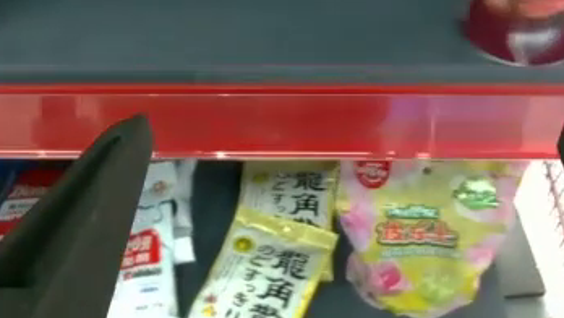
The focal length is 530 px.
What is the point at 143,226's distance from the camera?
0.68 metres

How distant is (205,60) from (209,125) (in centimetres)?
3.4

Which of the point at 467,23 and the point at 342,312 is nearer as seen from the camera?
the point at 467,23

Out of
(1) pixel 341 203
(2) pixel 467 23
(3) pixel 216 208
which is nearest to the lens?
(2) pixel 467 23

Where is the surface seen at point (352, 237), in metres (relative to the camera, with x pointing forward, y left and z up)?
(0.569, -0.078, -0.084)

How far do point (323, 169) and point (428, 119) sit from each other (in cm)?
47.1

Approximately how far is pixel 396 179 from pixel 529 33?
0.29 meters

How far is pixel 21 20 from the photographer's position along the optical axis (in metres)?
0.32

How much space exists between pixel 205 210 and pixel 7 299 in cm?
65.6

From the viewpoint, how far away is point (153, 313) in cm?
63.4

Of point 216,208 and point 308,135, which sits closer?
point 308,135

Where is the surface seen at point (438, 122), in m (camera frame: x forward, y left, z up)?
(0.271, -0.082, 0.019)

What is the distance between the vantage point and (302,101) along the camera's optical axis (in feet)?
0.89

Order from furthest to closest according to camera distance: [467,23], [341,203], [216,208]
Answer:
[216,208], [341,203], [467,23]

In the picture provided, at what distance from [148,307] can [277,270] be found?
15.8 centimetres

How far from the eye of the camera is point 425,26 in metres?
0.29

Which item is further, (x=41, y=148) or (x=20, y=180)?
(x=20, y=180)

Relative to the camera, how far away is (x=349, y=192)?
21.19 inches

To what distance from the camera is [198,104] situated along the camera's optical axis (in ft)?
0.91

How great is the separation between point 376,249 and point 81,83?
1.244ft

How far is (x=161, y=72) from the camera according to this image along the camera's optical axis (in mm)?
279

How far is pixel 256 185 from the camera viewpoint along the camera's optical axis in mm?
728

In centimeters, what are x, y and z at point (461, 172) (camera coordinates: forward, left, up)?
(51.6, -17.9, -1.4)
